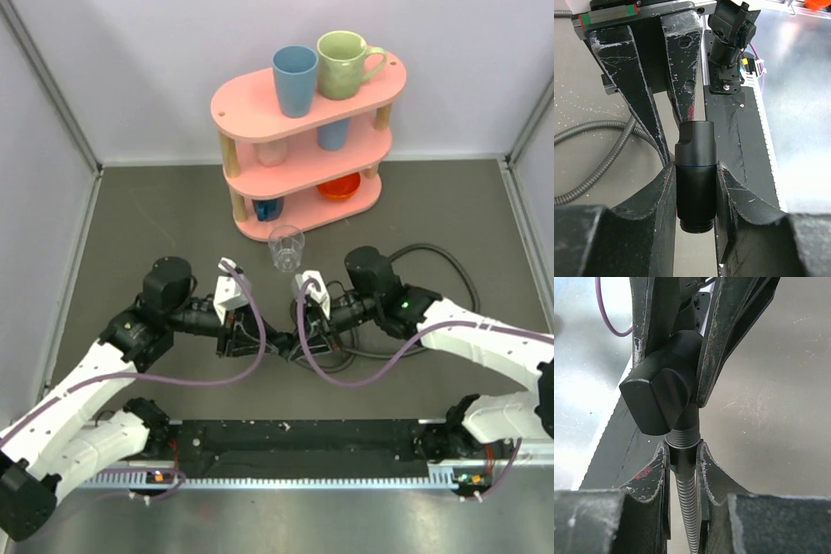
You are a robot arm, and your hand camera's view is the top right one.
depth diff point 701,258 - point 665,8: 20.8 cm
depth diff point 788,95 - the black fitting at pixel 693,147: 39.3 cm
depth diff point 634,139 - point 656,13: 27.7 cm
